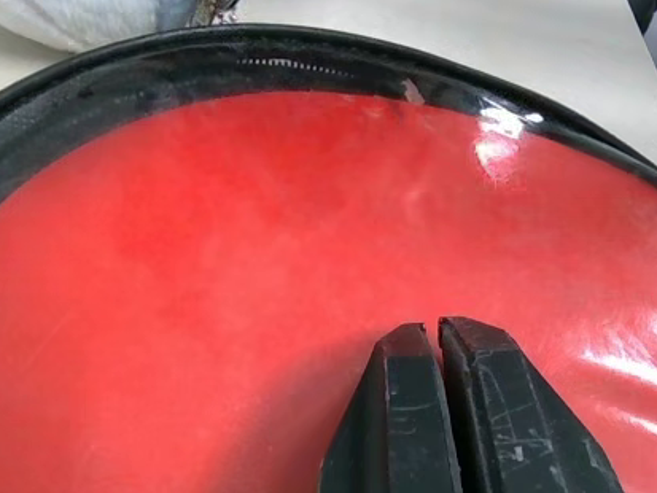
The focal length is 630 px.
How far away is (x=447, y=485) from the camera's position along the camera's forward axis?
6.0 centimetres

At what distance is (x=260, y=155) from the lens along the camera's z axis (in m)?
0.137

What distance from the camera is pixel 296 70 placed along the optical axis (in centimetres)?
15.0

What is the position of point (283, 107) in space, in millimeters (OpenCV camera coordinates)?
(-10, -32, 146)

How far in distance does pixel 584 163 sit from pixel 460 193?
0.031 m

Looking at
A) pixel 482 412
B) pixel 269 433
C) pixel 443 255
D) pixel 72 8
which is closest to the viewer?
pixel 482 412

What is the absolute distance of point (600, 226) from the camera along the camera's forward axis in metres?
0.132

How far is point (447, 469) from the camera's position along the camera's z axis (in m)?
0.061

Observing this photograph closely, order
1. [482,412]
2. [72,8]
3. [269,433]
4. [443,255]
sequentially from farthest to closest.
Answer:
[72,8] → [443,255] → [269,433] → [482,412]

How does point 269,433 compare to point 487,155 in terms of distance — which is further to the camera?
point 487,155

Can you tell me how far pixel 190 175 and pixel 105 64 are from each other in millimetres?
30

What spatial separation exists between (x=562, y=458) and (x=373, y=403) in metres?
0.022

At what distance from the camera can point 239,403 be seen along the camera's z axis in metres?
0.102

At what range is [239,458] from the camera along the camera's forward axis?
0.096m

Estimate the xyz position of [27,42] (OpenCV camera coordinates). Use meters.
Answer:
(-0.084, -0.057, 0.184)

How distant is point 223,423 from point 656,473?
72mm

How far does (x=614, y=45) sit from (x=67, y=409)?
0.228 meters

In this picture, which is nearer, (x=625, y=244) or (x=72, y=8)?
(x=625, y=244)

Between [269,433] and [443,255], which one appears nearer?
[269,433]

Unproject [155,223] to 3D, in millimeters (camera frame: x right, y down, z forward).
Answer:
(-33, -4, 123)

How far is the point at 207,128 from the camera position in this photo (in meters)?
0.139

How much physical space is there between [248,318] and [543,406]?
2.27 inches

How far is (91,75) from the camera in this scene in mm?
134
